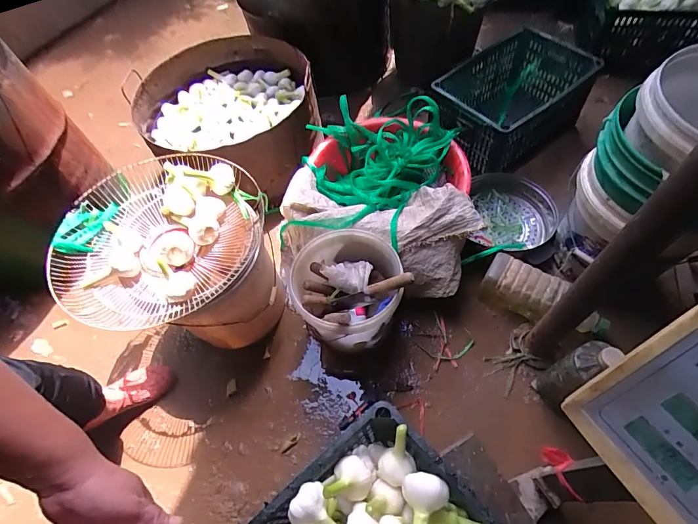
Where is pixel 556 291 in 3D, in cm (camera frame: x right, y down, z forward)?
(48.9, 6.9, 90.2)

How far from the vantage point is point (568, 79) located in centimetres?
112.4

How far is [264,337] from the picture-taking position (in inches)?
40.15

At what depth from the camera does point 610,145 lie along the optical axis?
73.8 cm

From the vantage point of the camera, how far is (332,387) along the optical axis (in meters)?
0.935

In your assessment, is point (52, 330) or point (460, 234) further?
point (52, 330)

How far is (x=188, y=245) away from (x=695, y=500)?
79.8 cm

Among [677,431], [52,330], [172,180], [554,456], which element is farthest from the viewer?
[52,330]

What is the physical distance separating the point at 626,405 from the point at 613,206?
0.579 meters

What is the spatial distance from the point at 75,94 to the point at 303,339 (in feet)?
4.805

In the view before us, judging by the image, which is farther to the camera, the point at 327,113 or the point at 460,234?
the point at 327,113

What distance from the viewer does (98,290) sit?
2.438ft

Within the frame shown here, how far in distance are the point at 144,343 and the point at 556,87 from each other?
4.581 feet

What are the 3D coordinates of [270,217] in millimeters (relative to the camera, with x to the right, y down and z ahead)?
(-238, -134, 1160)

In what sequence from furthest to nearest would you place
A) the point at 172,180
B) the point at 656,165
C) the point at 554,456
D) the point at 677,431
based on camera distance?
the point at 172,180, the point at 554,456, the point at 656,165, the point at 677,431

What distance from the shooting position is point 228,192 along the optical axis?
83.6 centimetres

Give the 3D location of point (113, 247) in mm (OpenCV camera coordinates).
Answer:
(-484, -30, 786)

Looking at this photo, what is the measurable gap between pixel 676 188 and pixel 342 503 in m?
0.636

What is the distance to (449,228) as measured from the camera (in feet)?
2.900

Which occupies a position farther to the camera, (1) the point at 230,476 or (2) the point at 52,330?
(2) the point at 52,330

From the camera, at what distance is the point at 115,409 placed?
886 mm

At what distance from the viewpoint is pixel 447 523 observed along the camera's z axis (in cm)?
56.4

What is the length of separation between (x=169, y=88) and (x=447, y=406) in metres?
1.301
